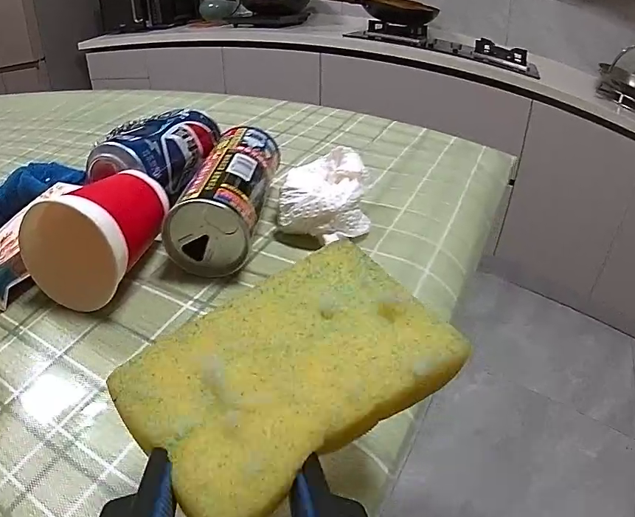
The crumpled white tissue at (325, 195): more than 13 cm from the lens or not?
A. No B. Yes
B. Yes
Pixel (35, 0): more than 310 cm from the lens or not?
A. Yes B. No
B. No
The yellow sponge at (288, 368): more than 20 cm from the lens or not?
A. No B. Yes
A. No
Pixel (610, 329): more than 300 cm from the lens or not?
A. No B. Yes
A. No
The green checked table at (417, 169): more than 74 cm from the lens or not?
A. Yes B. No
B. No
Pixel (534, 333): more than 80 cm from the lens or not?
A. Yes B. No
A. Yes
